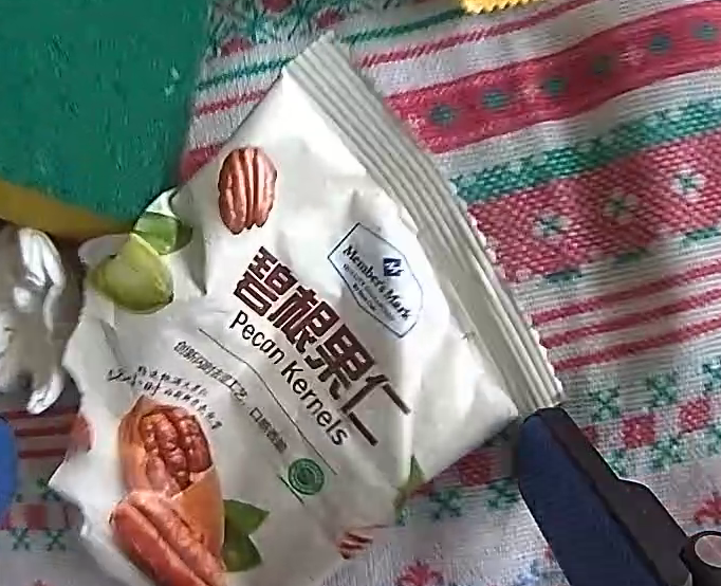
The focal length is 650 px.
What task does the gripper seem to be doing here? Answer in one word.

Grasping

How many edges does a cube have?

A cube has 12 edges.

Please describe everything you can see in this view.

A white snack packet labelled Pecan Kernels lies on a patterned cloth with red, green and white designs. A dark blue and black gripper finger is at the lower right, next to the packet's sealed edge. A green object with a yellow edge is at the upper left, with something white and crumpled below it.

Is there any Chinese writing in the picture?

Yes, there is Chinese writing in the picture.

What is the true 3D distance from the white pecan bag near 276,383 to the crumpled white scrap near 6,309?

That's roughly 5.9 cm.

Which is farther out, the surface at 174,580 or the surface at 44,134?

I think the surface at 174,580.

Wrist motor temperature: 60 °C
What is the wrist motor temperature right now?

The wrist motor temperature is 60 °C.

